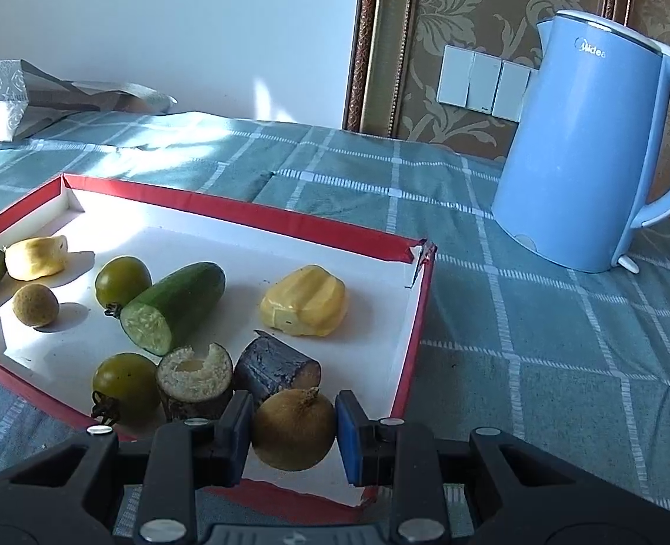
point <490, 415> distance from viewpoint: 226 mm
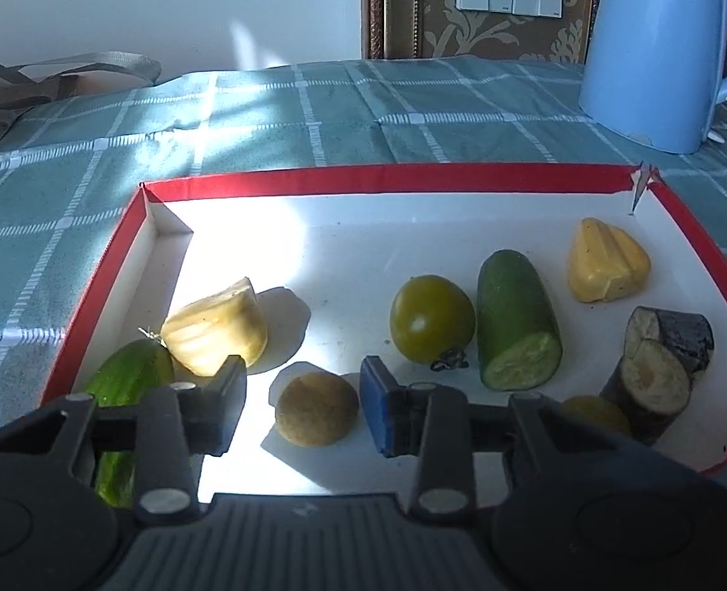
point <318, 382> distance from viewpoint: 163 mm
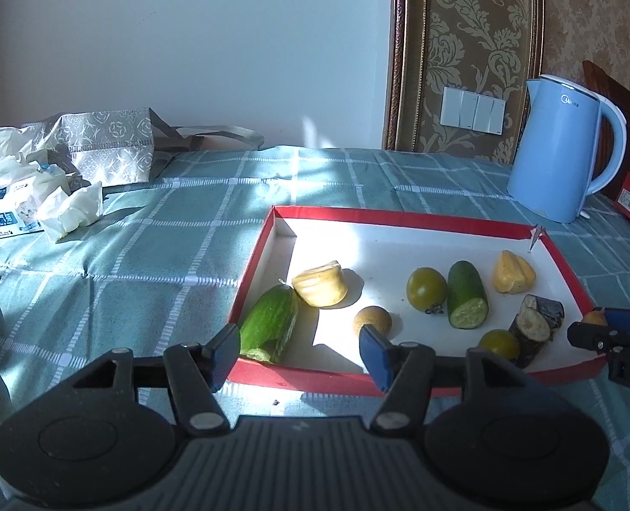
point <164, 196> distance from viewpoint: 403 mm
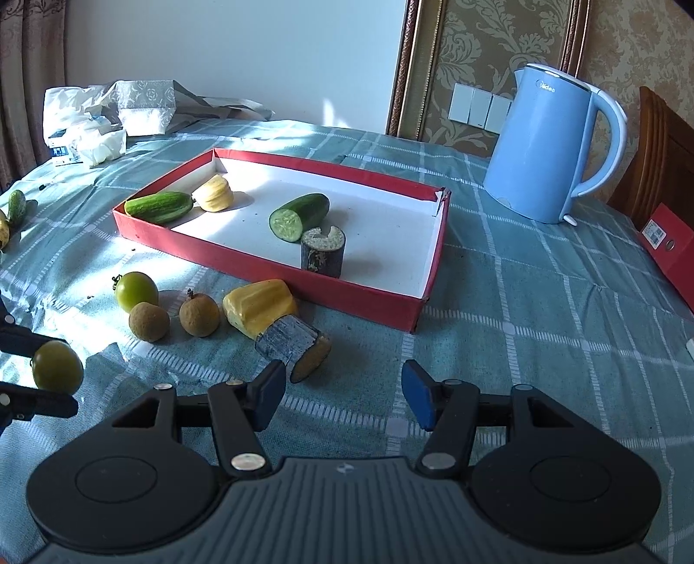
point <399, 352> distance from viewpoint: 223 mm
